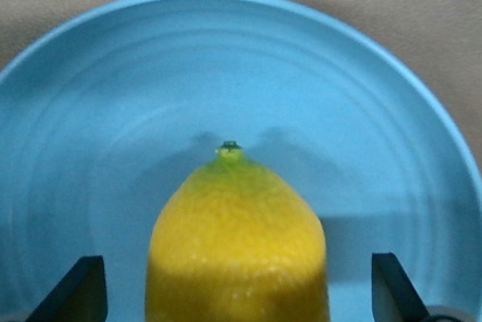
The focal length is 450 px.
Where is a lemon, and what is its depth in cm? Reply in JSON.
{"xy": [238, 269], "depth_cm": 12.1}
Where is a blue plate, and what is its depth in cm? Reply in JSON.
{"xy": [68, 118], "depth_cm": 16.4}
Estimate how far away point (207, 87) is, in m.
0.162
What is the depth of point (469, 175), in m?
0.146
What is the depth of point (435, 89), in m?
0.169
